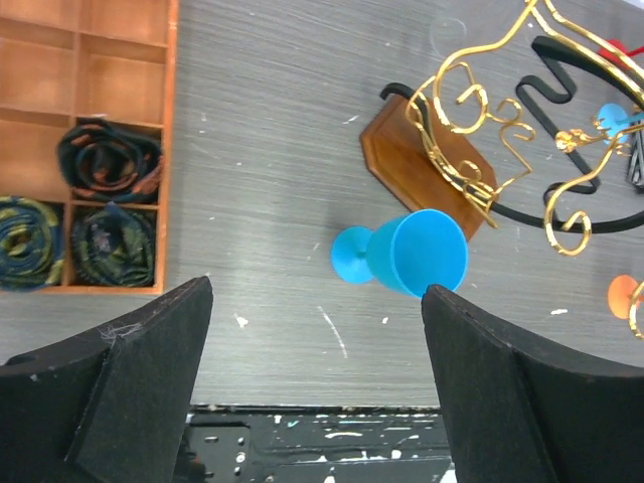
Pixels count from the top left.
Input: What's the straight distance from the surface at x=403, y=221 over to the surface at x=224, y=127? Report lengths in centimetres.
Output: Around 25.0 centimetres
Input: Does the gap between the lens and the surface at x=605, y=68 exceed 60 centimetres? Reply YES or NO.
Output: NO
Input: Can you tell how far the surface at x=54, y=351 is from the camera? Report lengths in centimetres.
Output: Around 7.9 centimetres
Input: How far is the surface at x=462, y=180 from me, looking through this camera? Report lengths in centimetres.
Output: Around 54.0 centimetres
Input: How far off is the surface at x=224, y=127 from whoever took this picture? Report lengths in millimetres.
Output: Around 470 millimetres
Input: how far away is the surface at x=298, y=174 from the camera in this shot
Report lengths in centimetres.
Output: Around 49.7 centimetres
